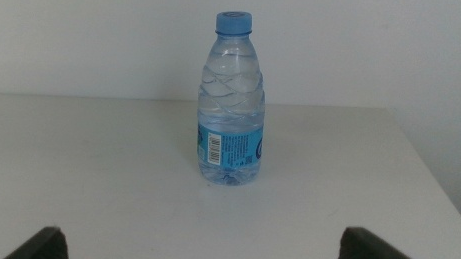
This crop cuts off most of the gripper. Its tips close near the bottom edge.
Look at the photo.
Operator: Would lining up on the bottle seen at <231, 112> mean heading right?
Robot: Yes
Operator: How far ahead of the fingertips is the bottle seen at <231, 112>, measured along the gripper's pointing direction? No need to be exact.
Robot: The bottle seen at <231, 112> is 297 mm ahead.
